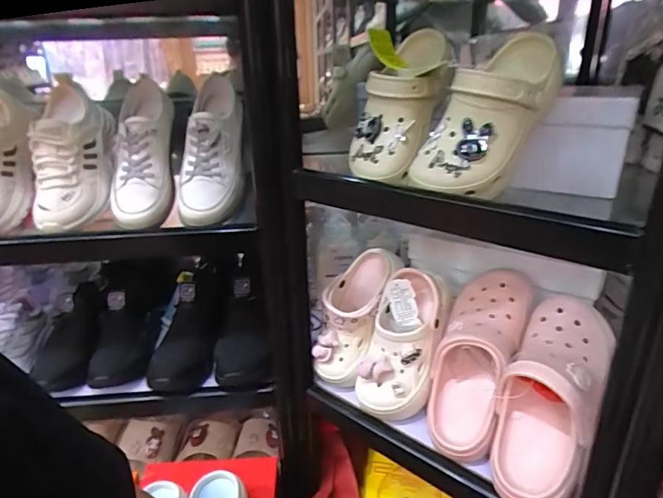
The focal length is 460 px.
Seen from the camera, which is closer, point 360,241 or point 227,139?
point 227,139

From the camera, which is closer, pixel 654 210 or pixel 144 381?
pixel 654 210

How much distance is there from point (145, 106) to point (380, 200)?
39.6 cm

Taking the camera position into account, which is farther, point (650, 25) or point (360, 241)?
point (360, 241)

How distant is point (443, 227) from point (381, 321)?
266 millimetres

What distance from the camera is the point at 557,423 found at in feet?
1.88

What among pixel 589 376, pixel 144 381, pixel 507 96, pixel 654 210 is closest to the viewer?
pixel 654 210

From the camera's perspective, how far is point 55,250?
63.5 cm

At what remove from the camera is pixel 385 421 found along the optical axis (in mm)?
676

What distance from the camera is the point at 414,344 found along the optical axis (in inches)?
25.42

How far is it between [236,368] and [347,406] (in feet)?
0.62

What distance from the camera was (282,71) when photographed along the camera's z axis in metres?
0.58

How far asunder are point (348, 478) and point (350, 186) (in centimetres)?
57.2

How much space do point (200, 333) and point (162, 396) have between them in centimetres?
11.4

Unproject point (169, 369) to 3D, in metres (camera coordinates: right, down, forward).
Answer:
(-0.260, 0.194, 0.728)

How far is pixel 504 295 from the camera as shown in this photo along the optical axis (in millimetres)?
635

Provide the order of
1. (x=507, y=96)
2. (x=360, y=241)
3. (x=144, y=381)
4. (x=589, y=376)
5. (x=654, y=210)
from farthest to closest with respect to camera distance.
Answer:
(x=360, y=241) → (x=144, y=381) → (x=589, y=376) → (x=507, y=96) → (x=654, y=210)

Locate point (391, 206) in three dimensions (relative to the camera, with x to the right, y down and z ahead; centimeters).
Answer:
(6.6, -4.7, 50.3)

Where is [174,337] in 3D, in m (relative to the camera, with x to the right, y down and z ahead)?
(-0.267, 0.151, 0.772)

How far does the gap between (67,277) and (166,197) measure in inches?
18.85

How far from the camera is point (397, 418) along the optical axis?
0.67 m

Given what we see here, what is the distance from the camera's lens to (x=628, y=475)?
417mm

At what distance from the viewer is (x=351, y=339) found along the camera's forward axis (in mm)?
714
